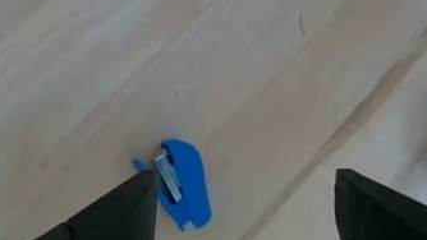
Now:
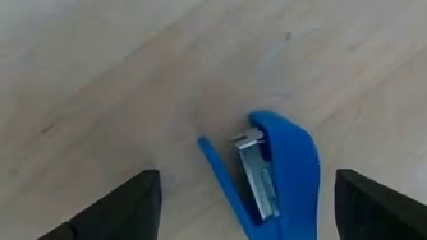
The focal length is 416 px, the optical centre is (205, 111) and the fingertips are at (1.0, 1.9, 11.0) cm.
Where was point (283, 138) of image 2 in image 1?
[179, 151]
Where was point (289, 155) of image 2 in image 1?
[186, 160]
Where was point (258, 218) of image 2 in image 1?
[173, 200]
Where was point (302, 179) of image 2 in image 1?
[195, 174]
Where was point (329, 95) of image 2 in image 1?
[207, 124]
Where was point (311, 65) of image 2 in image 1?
[193, 108]
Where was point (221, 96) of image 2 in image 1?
[144, 133]
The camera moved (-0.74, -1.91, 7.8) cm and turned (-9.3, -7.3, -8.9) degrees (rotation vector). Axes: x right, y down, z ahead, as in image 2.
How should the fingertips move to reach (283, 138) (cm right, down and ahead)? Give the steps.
In image 1: (179, 151)
Lens distortion: small
With the camera's turn undone = (179, 151) rotated by (9.3, 7.3, 8.9) degrees = (231, 83)
Disparity in y = 83 - 138 = -55 px
Pixels from centre = 83 - 111 = -28 px
Depth = (focal length · move down - pixels from centre · move ahead) / disparity = (416 · (-1.91) - (-28) · 7.8) / (-55) = (-794.56 - (-218.4)) / (-55) = -576.16 / (-55) = 10.5 cm
Right of the camera = (x - centre x) · depth / focal length = (283 - 205) · 10.5 / 416 = 2.0 cm
Down from the camera = (y - centre y) · depth / focal length = (138 - 111) · 10.5 / 416 = 0.7 cm
Offset = (right, down, depth) - fingertips = (2.0, 0.7, 10.5) - (1.0, 1.9, 11.0) = (1.0, -1.2, -0.5) cm
If I closed now, would that point be between the fingertips? maybe
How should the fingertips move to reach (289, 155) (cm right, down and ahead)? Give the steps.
In image 1: (186, 160)
Lens distortion: small
With the camera's turn undone = (186, 160) rotated by (9.3, 7.3, 8.9) degrees = (237, 93)
Disparity in y = 93 - 155 = -62 px
Pixels from centre = 93 - 111 = -18 px
Depth = (focal length · move down - pixels from centre · move ahead) / disparity = (416 · (-1.91) - (-18) · 7.8) / (-62) = (-794.56 - (-140.4)) / (-62) = -654.16 / (-62) = 10.6 cm
Right of the camera = (x - centre x) · depth / focal length = (289 - 205) · 10.6 / 416 = 2.1 cm
Down from the camera = (y - centre y) · depth / focal length = (155 - 111) · 10.6 / 416 = 1.1 cm
Offset = (right, down, depth) - fingertips = (2.1, 1.1, 10.6) - (1.0, 1.9, 11.0) = (1.1, -0.8, -0.4) cm
If I closed now, would that point be between the fingertips? yes
